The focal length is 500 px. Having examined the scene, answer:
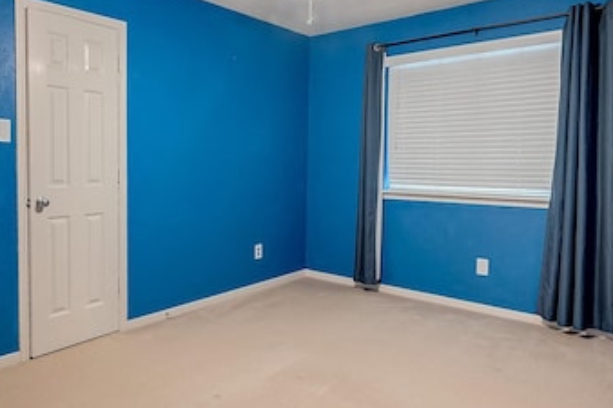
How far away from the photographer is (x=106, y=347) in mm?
3046

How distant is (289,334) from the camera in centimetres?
346

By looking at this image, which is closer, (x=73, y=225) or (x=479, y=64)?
(x=73, y=225)

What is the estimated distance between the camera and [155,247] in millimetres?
3579

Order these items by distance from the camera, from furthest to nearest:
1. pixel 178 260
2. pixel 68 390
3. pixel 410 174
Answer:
pixel 410 174, pixel 178 260, pixel 68 390

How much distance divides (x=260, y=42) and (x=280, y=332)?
2.54 meters

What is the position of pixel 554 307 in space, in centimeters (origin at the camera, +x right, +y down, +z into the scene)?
(170, 72, 382)

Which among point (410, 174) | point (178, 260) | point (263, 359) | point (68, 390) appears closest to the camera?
point (68, 390)

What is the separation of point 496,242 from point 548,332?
0.74 m

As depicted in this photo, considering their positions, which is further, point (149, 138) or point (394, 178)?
point (394, 178)

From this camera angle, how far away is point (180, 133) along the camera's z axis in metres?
3.71

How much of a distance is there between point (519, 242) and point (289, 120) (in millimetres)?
2229

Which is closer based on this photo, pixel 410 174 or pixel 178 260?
pixel 178 260

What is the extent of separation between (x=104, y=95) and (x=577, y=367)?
3348 millimetres

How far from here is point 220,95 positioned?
4.04 metres

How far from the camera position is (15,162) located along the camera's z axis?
2664 mm

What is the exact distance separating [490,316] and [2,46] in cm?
390

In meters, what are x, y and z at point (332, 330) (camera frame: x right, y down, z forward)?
(0.15, 0.89, 3.59)

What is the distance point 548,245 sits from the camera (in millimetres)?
3826

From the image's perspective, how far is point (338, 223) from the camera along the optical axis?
495 centimetres

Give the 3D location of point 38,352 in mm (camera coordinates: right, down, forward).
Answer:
(-1639, 907, 2841)

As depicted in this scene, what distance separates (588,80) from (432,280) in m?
1.88

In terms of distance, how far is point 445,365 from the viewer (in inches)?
122
